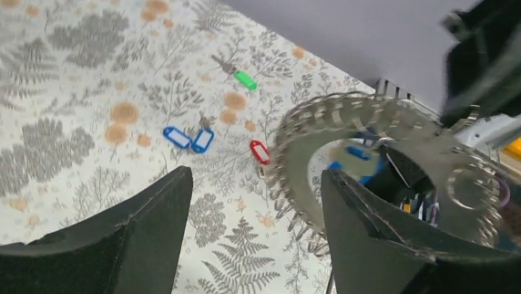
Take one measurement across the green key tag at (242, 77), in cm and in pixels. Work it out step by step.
Actual span ≈ 5.0 cm
Edge pixels: (235, 72), (256, 88)
Apparent span = sqrt((256 - 235)^2 + (88 - 72)^2) = 26 px
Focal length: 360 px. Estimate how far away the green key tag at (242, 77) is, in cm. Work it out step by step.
Depth = focal length * actual span / apparent span = 360 * 5.0 / 26 = 69.2 cm
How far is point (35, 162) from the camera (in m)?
0.433
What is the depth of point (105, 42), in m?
0.591
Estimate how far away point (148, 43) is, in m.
0.624
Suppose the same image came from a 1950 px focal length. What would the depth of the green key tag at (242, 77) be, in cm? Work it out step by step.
Depth = focal length * actual span / apparent span = 1950 * 5.0 / 26 = 375.0 cm
